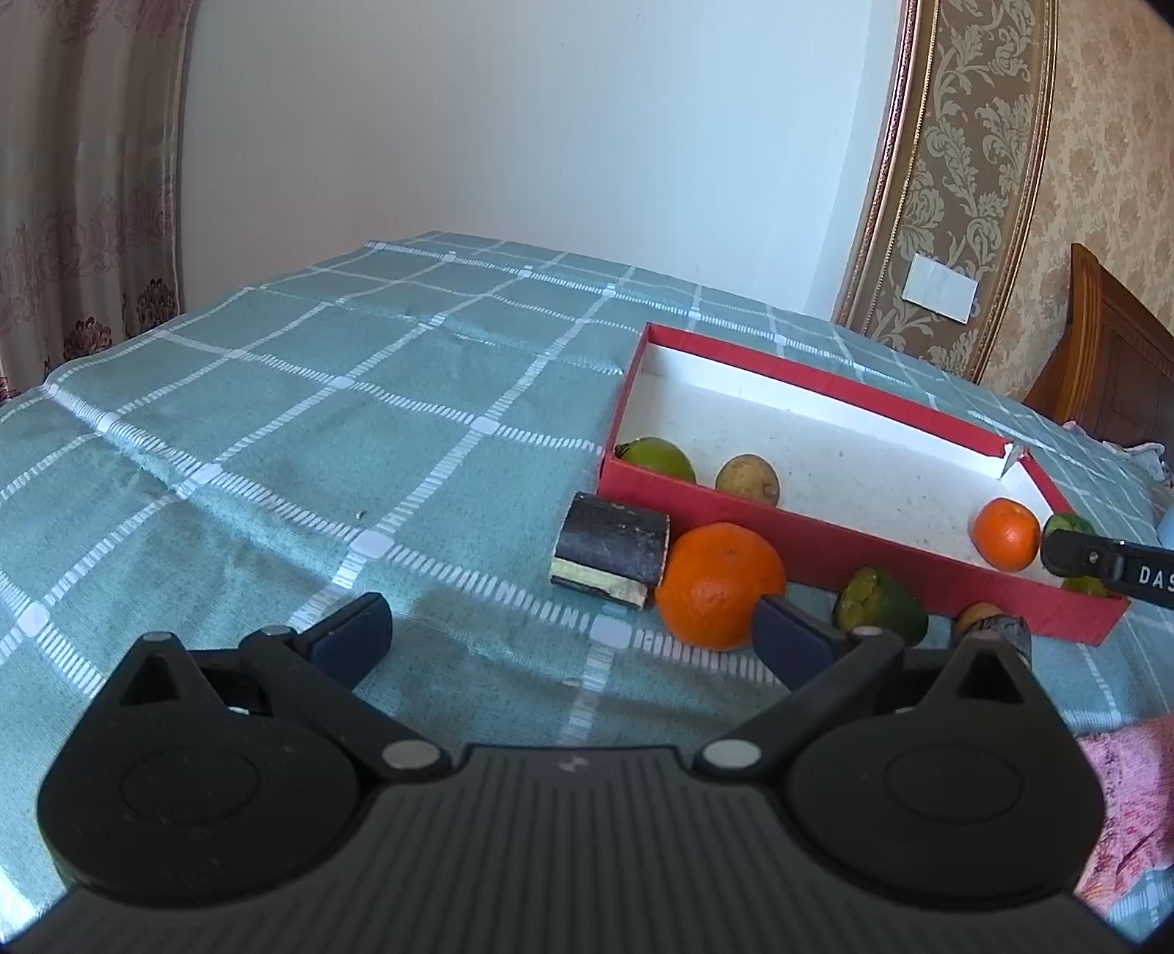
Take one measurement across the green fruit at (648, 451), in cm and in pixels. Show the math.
Physical size ≈ 2.8 cm
Endpoints: (623, 443), (691, 465)
Apparent size = √((691 - 623)² + (465 - 443)²) = 71 px
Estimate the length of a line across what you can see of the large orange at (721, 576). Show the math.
Physical size ≈ 4.2 cm
Endpoints: (677, 638), (753, 532)
Apparent size = √((753 - 677)² + (638 - 532)²) = 130 px
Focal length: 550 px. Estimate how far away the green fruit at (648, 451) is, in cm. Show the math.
Distance from the camera = focal length × physical size / apparent size = 550 × 2.8 / 71 = 21.7 cm
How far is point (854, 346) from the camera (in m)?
0.567
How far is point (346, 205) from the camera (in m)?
0.781
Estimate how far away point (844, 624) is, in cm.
17.7
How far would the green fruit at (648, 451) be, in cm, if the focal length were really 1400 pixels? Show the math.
Distance from the camera = focal length × physical size / apparent size = 1400 × 2.8 / 71 = 55.2 cm
